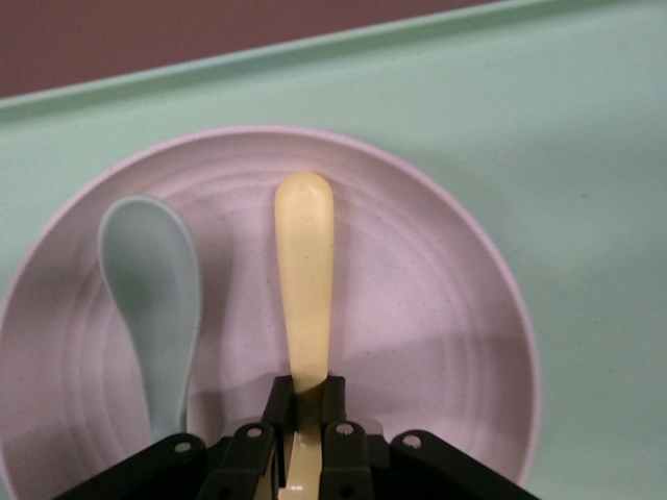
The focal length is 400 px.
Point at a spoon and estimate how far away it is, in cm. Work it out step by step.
Pixel: (149, 260)
Endpoints: (130, 197), (187, 391)
Size in the image = sqrt((187 - 130)^2 + (391 - 197)^2) = 202 px
Physical size ≈ 7.6 cm
Depth = focal length * physical size / size in the image = 400 * 7.6 / 202 = 15.0 cm
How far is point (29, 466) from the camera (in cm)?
15.5
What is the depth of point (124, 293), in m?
0.151
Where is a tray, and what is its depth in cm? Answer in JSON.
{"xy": [528, 104], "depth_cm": 16.3}
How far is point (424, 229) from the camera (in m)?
0.160
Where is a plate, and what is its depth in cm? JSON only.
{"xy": [434, 351], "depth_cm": 16.7}
